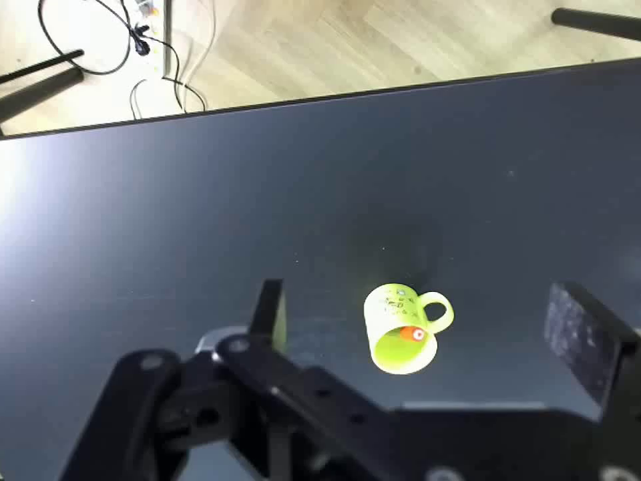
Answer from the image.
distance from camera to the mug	65.2 centimetres.
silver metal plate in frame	No.
